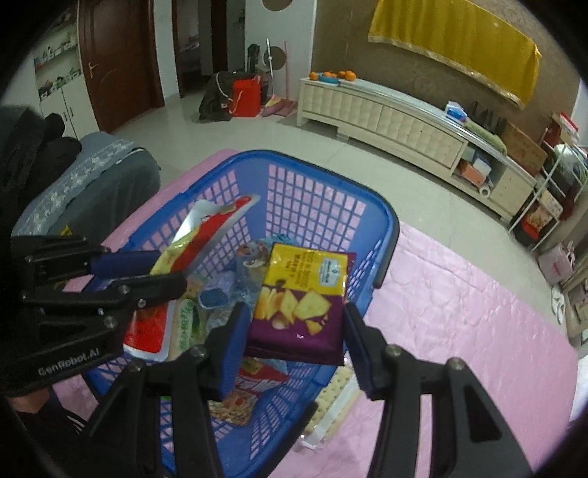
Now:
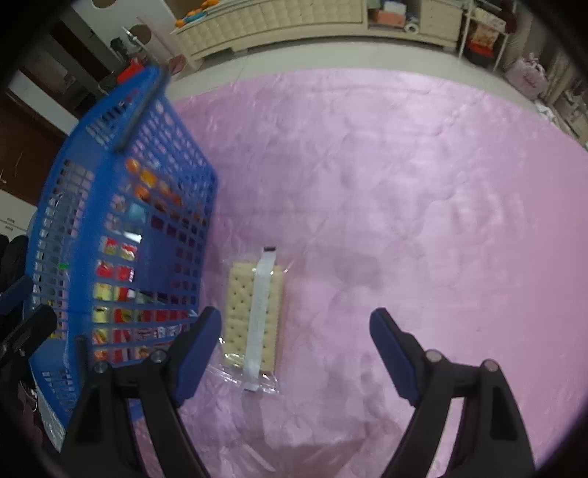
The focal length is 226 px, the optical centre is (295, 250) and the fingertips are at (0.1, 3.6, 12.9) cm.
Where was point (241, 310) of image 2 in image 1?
[328, 394]
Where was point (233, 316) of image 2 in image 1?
[321, 397]
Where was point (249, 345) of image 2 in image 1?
[324, 419]
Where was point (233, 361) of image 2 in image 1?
[309, 428]
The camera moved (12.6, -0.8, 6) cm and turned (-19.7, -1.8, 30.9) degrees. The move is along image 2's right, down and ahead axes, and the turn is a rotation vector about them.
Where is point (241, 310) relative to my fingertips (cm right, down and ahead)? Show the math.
Match in image 1: (328, 394)
Lens distortion: too large to triangulate
Depth by eye ≈ 14.8 cm
Right of the camera ≈ -3.7 cm
Down from the camera ≈ 4.1 cm
Offset = (right, down, depth) - fingertips = (-3.7, 4.1, 14.8) - (0.1, 3.6, 12.9) = (-3.8, 0.5, 1.9) cm
Between the fingers? no
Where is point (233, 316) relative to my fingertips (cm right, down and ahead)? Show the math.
Match in image 1: (321, 397)
Lens distortion: too large to triangulate
Depth by eye ≈ 14.7 cm
Right of the camera ≈ -4.3 cm
Down from the camera ≈ 4.6 cm
Offset = (right, down, depth) - fingertips = (-4.3, 4.6, 14.7) - (0.1, 3.6, 12.9) = (-4.4, 1.0, 1.8) cm
Between the fingers? maybe
